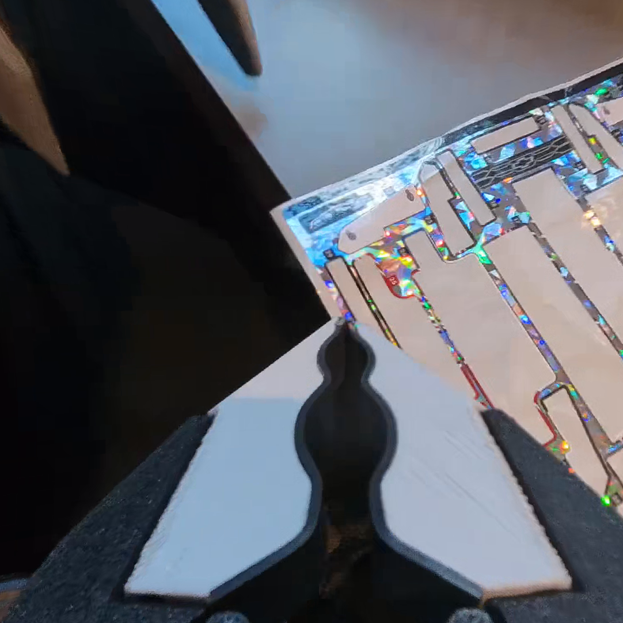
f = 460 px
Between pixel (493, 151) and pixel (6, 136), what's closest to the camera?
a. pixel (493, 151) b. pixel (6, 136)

a

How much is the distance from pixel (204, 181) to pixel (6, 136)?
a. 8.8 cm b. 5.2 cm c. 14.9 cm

c

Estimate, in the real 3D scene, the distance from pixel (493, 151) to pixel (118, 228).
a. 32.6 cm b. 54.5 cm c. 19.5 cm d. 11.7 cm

c

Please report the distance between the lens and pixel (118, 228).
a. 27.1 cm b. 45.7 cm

a

